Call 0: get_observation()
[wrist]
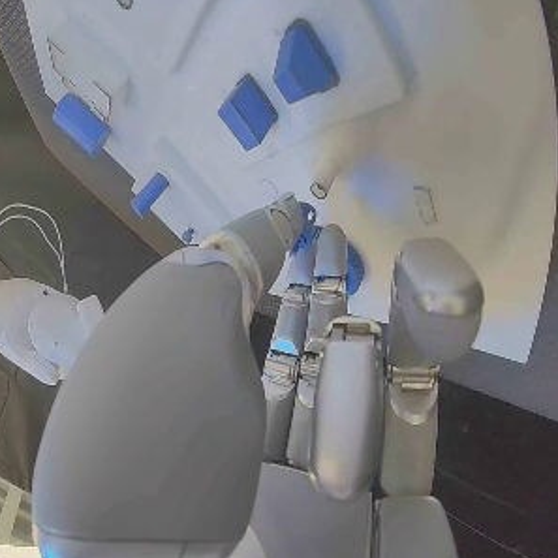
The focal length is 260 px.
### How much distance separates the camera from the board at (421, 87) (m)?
0.079 m.

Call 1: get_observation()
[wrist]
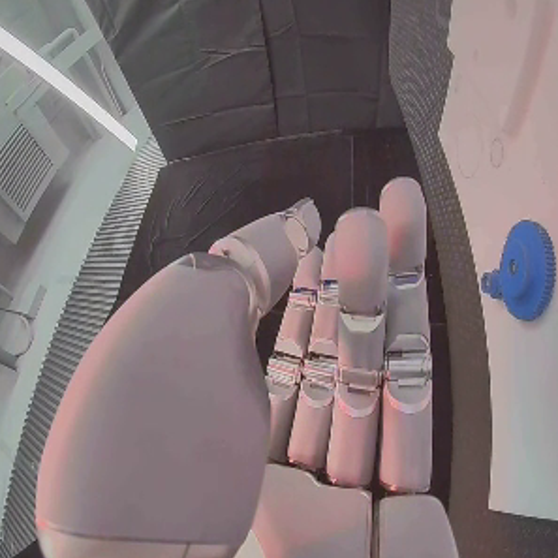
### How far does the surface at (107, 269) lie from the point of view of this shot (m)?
1.035 m.

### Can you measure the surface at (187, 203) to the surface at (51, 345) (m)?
0.891 m.

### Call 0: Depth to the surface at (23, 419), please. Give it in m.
0.753 m.

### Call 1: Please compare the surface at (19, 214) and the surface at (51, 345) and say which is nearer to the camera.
The surface at (51, 345).

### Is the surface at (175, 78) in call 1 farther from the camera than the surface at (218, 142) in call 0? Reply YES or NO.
YES.

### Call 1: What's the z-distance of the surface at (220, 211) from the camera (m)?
1.049 m.

